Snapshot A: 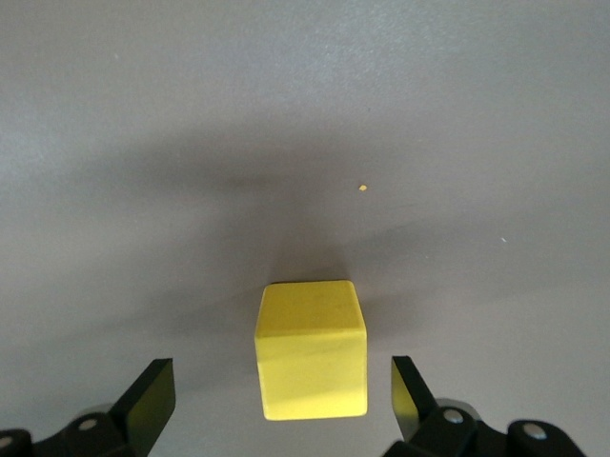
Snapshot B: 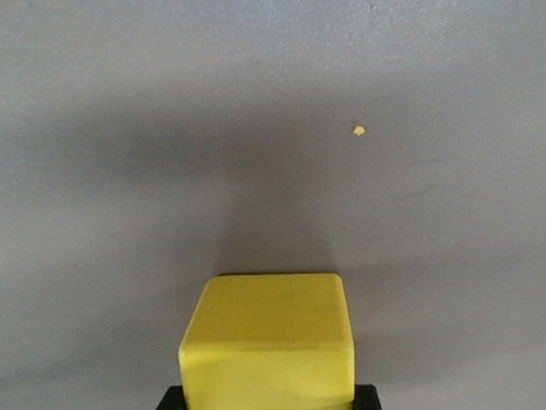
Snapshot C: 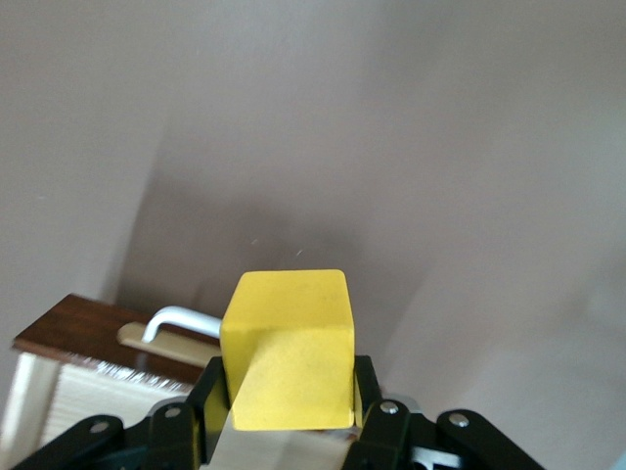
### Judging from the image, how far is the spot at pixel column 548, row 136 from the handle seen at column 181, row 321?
17.4 inches.

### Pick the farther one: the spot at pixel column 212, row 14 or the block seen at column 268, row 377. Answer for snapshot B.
The spot at pixel column 212, row 14.

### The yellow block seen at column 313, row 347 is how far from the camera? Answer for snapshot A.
6.3 inches.

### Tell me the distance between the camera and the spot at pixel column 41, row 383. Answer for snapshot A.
8.9 inches.

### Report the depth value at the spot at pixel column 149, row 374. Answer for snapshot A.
5.2 inches.

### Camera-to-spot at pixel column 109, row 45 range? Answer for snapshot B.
6.4 inches.

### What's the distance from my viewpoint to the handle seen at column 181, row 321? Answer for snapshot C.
12.3 inches.

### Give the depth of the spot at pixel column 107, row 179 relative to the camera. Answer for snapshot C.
16.1 inches.

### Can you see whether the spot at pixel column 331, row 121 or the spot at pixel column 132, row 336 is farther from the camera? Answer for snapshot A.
The spot at pixel column 132, row 336.

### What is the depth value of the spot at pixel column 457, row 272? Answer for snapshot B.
6.9 inches.

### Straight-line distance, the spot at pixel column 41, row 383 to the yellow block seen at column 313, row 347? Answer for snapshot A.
7.3 inches.

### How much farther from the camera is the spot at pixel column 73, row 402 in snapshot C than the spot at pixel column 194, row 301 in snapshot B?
6.7 inches.

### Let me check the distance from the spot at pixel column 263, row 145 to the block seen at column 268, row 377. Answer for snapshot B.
3.0 inches.

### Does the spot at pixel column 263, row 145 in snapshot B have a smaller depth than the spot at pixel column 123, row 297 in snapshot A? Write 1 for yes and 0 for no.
1

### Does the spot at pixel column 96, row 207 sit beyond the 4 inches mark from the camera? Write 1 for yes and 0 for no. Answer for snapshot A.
1

